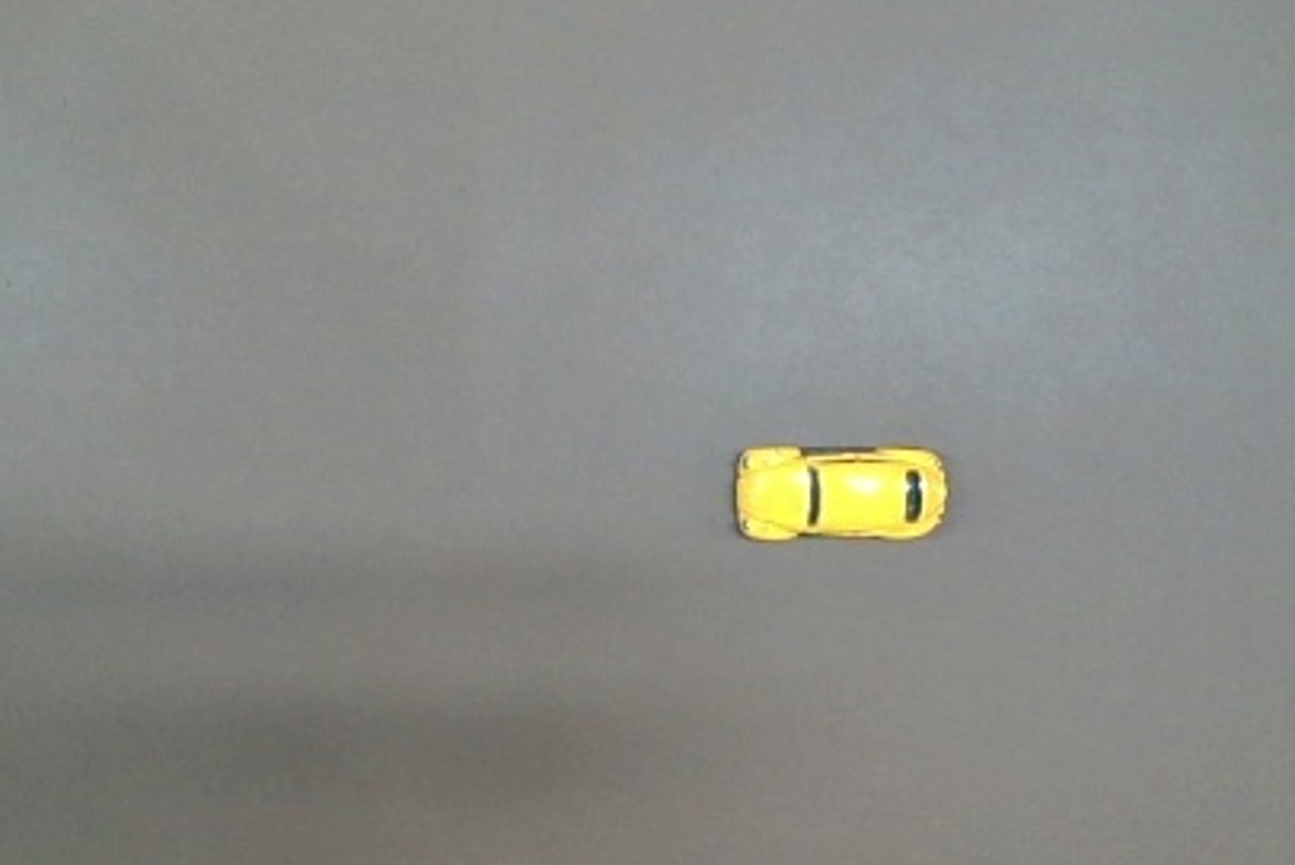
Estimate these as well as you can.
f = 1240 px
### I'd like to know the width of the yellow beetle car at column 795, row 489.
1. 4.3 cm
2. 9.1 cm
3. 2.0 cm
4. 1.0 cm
1

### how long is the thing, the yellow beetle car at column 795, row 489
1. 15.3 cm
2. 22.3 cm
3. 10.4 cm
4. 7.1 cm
3

